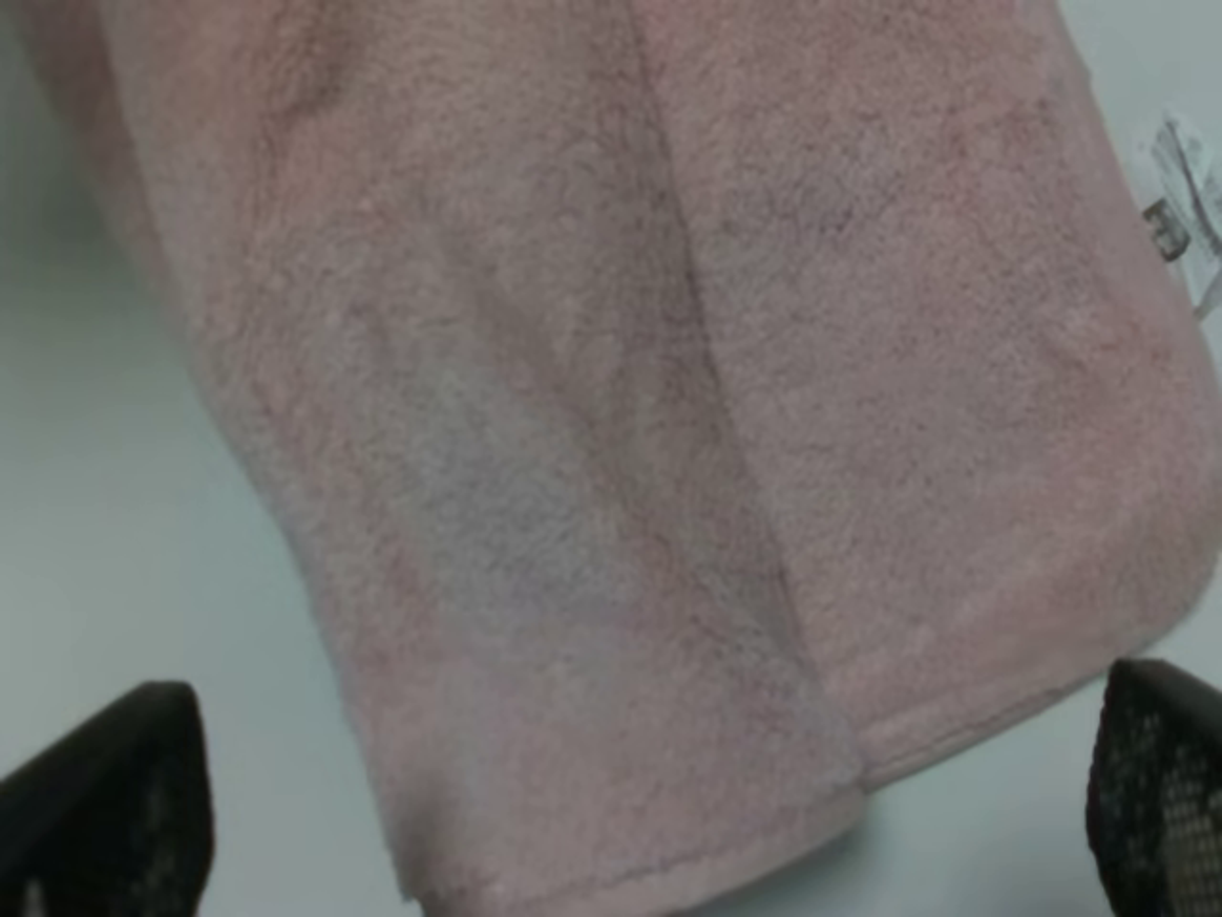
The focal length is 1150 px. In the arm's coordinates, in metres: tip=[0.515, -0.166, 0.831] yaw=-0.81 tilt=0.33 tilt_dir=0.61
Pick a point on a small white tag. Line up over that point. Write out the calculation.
Small white tag: pixel (1184, 213)
Where the gripper would land: (614, 634)
Gap right in the picture ≈ 0.105 m
Gap up in the picture ≈ 0.070 m
Picture right, in the arm's axes = (cos(yaw), sin(yaw)) = (cos(-0.81), sin(-0.81)) = (0.689, -0.724)
Picture up, in the arm's axes = (-sin(yaw), cos(yaw)) = (0.724, 0.689)
Move = gap right × picture right + gap up × picture up = 0.105 × (0.689, -0.724) + 0.070 × (0.724, 0.689) = (0.123, -0.028) m
New position = tip + move = (0.515, -0.166) + (0.123, -0.028) = (0.638, -0.194) m
Distance to move = √(0.123² + (-0.028)²) = 0.126 m
Lined up to begin with (within 0.02 m)? 0.126 ≥ 0.02, so no
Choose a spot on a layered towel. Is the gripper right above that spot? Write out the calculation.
Layered towel: pixel (669, 423)
Where the gripper would land: (614, 634)
Gap right in the picture ≈ 0.011 m
Gap up in the picture ≈ 0.033 m
Picture right, in the arm's axes = (cos(yaw), sin(yaw)) = (cos(-0.81), sin(-0.81)) = (0.689, -0.724)
Picture up, in the arm's axes = (-sin(yaw), cos(yaw)) = (0.724, 0.689)
Move = gap right × picture right + gap up × picture up = 0.011 × (0.689, -0.724) + 0.033 × (0.724, 0.689) = (0.031, 0.015) m
New position = tip + move = (0.515, -0.166) + (0.031, 0.015) = (0.546, -0.151) m
Distance to move = √(0.031² + 0.015²) = 0.034 m
Lined up (within 0.02 m)? 0.034 ≥ 0.02, so no
